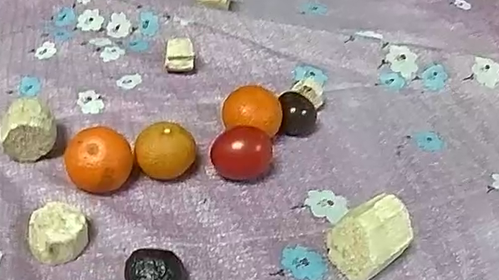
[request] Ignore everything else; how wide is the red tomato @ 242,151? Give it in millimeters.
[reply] Approx. 31 millimeters.
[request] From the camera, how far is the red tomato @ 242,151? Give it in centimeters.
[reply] Approx. 25 centimeters.
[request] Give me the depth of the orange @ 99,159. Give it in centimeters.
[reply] Approx. 25 centimeters.
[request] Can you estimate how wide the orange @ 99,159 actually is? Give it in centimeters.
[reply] Approx. 3 centimeters.
